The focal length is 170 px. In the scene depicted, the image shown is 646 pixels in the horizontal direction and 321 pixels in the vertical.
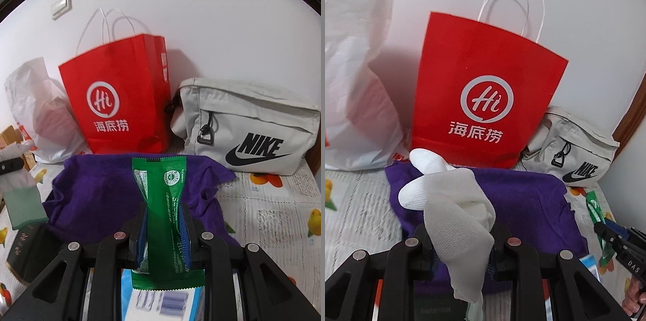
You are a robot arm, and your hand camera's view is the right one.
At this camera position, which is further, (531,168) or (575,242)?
(531,168)

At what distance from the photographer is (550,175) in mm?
398

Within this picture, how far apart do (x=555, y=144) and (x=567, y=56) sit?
229mm

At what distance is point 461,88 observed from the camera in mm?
248

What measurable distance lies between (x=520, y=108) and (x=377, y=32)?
24.6 cm

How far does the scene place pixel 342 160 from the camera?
208mm

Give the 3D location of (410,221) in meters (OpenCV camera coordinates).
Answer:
(-0.099, 0.082, 0.208)

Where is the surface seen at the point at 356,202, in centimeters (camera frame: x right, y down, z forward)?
(-20.5, 6.8, 21.8)

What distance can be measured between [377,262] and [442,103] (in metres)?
0.246

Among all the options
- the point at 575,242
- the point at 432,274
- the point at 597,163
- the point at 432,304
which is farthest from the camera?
the point at 597,163

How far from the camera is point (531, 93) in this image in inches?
10.62

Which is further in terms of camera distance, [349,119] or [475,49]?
[475,49]

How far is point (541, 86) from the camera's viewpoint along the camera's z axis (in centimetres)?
26.3

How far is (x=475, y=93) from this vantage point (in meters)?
0.256

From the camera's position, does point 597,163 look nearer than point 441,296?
No

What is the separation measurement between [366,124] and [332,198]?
14.2cm

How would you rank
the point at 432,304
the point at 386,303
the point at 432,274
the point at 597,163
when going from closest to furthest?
the point at 386,303 → the point at 432,274 → the point at 432,304 → the point at 597,163

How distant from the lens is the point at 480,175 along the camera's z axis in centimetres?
32.8

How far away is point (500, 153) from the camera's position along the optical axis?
13.83 inches

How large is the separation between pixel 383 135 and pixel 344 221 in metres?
0.153

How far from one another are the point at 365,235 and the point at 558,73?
0.399 meters

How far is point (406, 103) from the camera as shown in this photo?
0.320 meters

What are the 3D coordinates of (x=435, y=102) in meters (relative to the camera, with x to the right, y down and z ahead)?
(-0.078, -0.094, 0.258)
